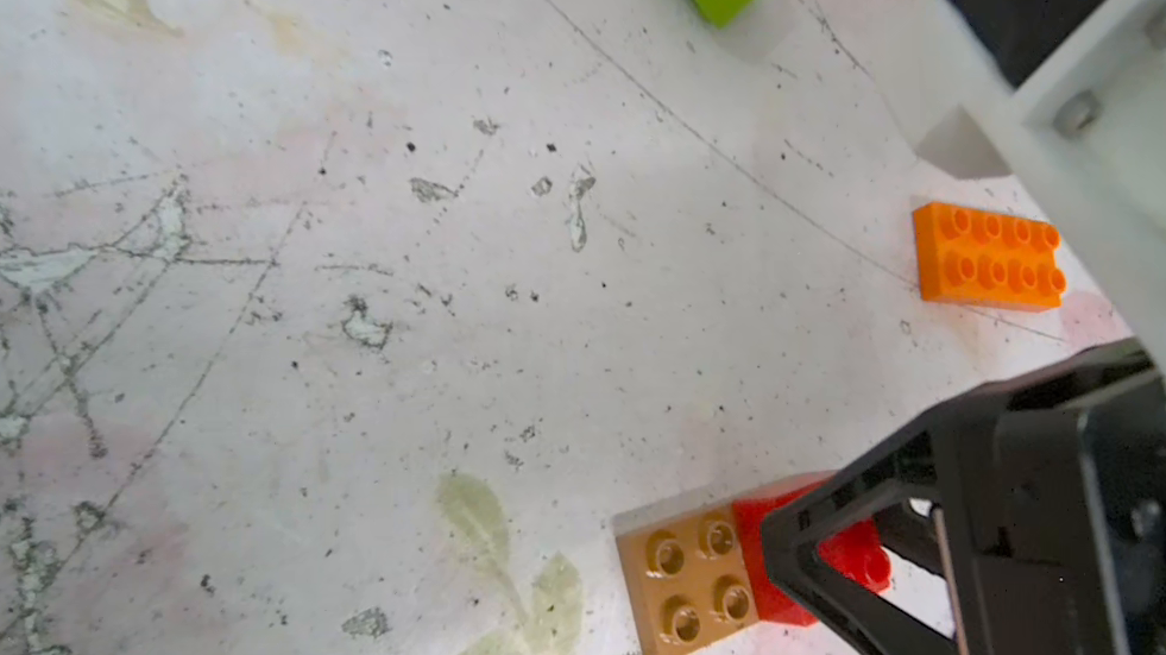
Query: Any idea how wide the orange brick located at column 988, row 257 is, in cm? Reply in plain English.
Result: Measured across, the orange brick located at column 988, row 257 comes to 3 cm.
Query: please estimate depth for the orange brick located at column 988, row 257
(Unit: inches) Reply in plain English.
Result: The z-distance from the camera to the orange brick located at column 988, row 257 is 11 in.
